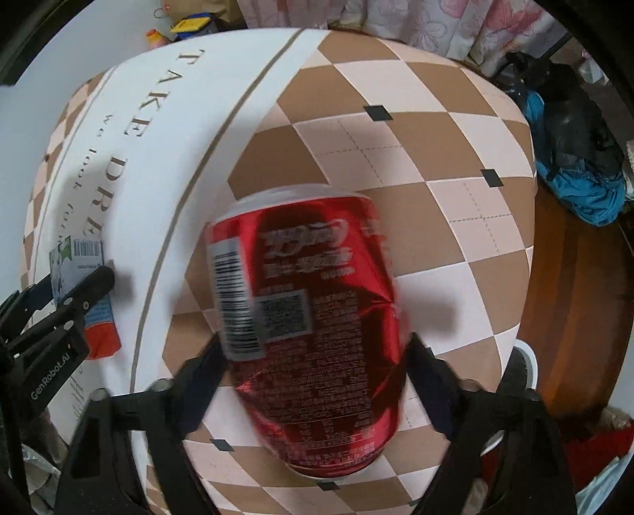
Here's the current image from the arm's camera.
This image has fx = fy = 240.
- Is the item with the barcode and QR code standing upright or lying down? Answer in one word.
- Lying
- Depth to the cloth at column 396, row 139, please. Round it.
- Approximately 13 cm
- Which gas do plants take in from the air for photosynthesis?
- Carbon dioxide
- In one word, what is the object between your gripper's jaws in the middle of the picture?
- Can
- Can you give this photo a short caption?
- Gripper around a dented red can
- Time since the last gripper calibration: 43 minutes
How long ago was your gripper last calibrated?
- 43 minutes
